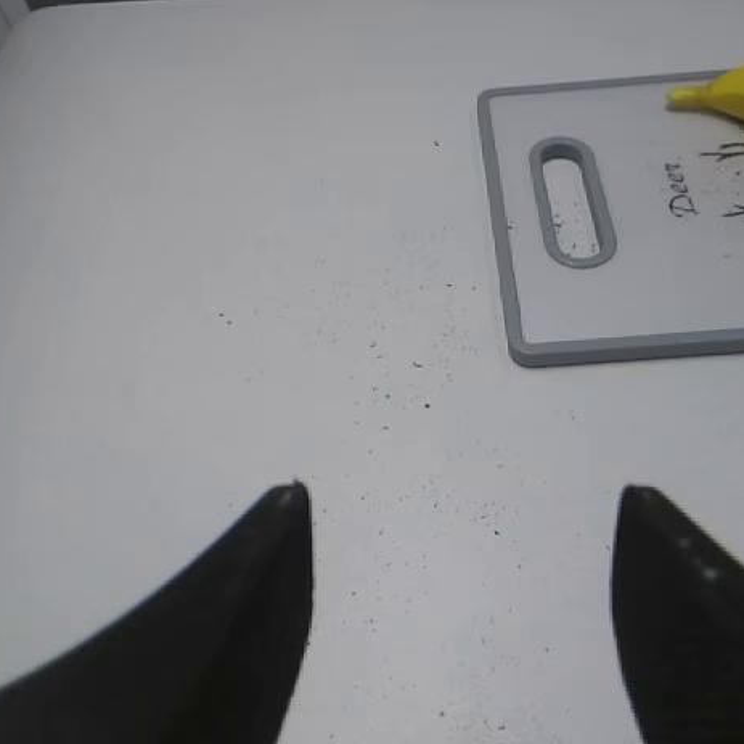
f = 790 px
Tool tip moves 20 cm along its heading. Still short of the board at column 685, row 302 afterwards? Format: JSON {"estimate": true}
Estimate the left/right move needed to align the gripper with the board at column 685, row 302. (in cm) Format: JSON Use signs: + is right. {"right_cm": 12.1}
